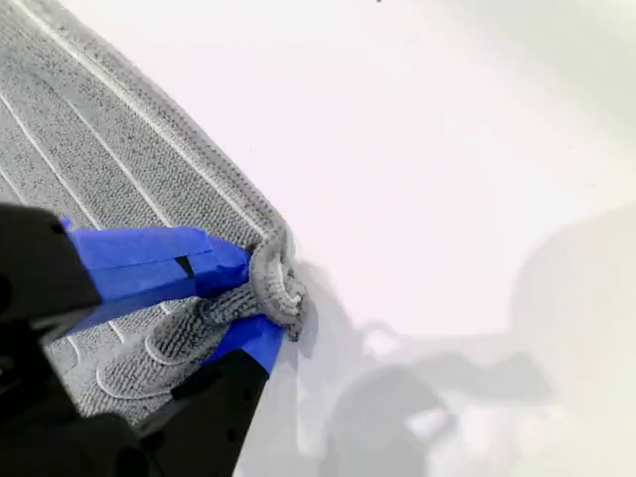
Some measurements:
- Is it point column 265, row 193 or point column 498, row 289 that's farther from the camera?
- Point column 265, row 193.
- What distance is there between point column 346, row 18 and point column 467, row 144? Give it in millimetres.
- Approximately 60mm.
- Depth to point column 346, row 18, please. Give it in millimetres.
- Approximately 153mm.
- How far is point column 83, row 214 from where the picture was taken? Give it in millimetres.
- Approximately 167mm.
